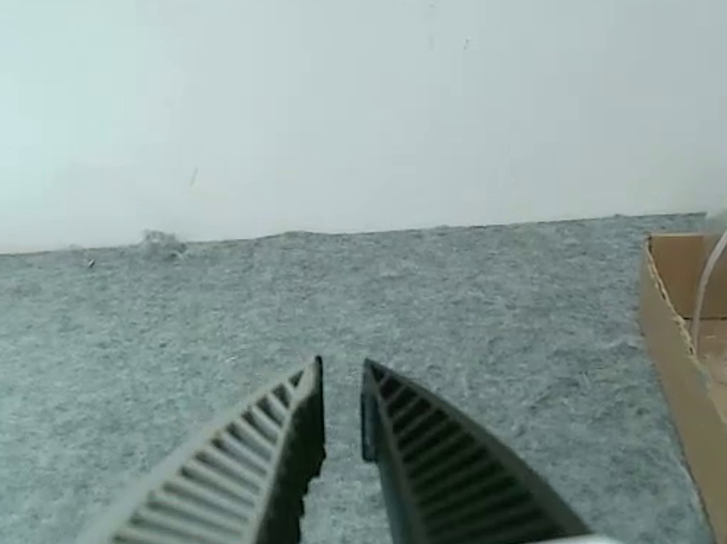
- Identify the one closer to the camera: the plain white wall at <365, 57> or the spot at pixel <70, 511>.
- the spot at pixel <70, 511>
